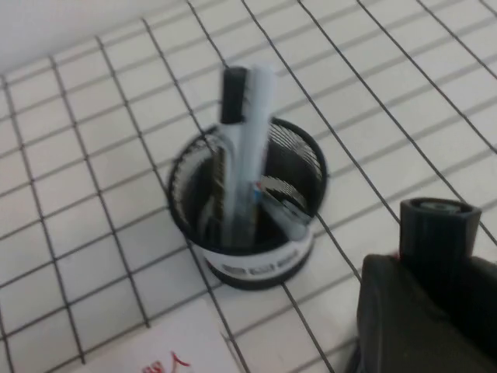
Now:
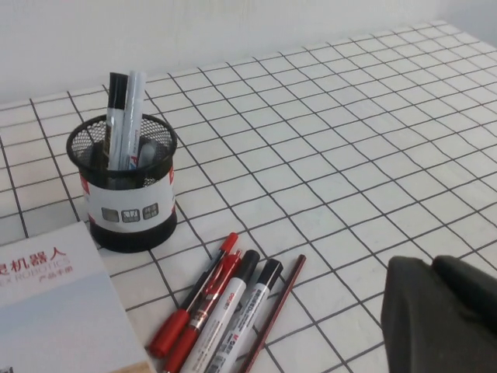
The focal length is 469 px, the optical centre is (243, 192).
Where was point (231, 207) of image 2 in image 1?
[387, 202]
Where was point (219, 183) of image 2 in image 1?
[365, 161]
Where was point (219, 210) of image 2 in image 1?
[370, 209]
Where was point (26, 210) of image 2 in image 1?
[120, 228]
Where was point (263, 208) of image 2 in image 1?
hidden
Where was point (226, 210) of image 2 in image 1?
[380, 209]
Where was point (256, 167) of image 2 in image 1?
[415, 125]
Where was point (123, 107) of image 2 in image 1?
[240, 119]
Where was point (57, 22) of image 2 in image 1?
out of view
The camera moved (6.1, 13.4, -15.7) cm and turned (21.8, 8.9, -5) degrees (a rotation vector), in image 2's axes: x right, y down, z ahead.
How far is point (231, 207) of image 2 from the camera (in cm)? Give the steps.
In image 1: (387, 202)
Lens distortion: small
Without the rotation = (387, 202) rotated by (-21.8, -8.9, 5) degrees = (309, 398)
Disparity in y = 398 - 207 = 191 px
Pixels from centre = 398 - 192 = 206 px
Depth = (focal length * move down - pixels from centre * move ahead) / disparity = (469 * 13.4 - 206 * (-15.7)) / 191 = (6284.6 - (-3234.2)) / 191 = 9518.8 / 191 = 49.8 cm
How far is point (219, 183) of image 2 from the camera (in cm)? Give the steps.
In image 1: (365, 161)
Lens distortion: small
Without the rotation = (365, 161) rotated by (-21.8, -8.9, 5) degrees = (287, 351)
Disparity in y = 351 - 183 = 168 px
Pixels from centre = 351 - 192 = 159 px
Depth = (focal length * move down - pixels from centre * move ahead) / disparity = (469 * 13.4 - 159 * (-15.7)) / 168 = (6284.6 - (-2496.3)) / 168 = 8780.9 / 168 = 52.3 cm
